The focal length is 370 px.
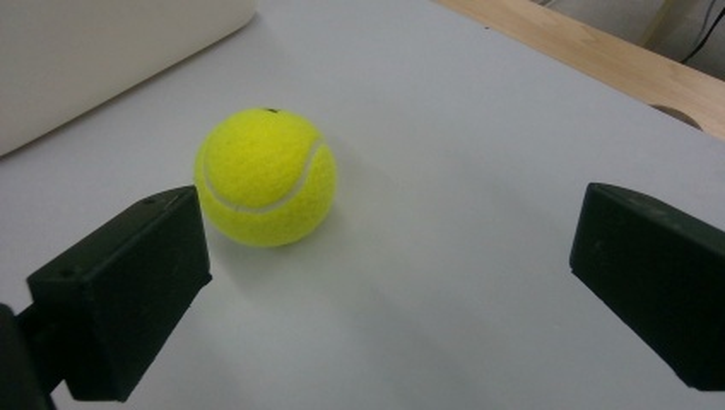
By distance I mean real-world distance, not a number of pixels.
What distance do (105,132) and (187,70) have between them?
0.074 meters

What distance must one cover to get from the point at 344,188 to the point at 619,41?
0.983 ft

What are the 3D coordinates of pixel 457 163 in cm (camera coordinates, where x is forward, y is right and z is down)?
(23.1, 5.9, -2.6)

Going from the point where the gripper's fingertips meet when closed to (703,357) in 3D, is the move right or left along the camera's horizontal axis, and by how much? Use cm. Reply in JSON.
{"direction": "right", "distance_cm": 5.0}

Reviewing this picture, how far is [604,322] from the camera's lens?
0.580 ft

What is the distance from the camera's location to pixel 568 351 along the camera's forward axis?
17.0 centimetres

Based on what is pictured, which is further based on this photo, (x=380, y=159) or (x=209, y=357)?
(x=380, y=159)

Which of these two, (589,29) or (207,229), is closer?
(207,229)

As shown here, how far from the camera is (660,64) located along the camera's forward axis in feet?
1.032

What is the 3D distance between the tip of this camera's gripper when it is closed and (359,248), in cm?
9.0

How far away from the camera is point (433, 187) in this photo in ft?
0.727

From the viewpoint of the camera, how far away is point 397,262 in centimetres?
19.5

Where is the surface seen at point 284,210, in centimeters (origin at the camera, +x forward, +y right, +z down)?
(15.9, -3.3, 0.3)

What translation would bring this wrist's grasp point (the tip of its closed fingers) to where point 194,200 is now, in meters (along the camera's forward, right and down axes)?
(-0.028, -0.047, -0.007)

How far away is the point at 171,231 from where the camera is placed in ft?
0.249

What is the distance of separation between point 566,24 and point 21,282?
45.0 centimetres

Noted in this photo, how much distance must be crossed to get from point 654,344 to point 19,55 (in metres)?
0.297

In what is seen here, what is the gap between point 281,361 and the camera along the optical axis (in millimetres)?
169

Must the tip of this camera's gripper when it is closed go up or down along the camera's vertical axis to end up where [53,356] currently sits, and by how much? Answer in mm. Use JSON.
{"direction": "down", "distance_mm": 17}

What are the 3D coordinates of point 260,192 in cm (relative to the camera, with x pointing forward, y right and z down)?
(15.4, -4.2, -0.5)

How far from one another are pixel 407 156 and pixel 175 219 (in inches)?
6.89

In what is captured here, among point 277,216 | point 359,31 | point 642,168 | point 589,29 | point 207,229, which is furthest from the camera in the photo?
point 589,29

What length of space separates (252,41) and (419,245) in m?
0.220

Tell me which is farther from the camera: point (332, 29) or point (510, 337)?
point (332, 29)

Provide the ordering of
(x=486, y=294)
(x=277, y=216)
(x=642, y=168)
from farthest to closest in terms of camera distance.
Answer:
(x=642, y=168), (x=486, y=294), (x=277, y=216)

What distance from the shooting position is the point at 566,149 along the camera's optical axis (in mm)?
237

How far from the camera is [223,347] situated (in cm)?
17.2
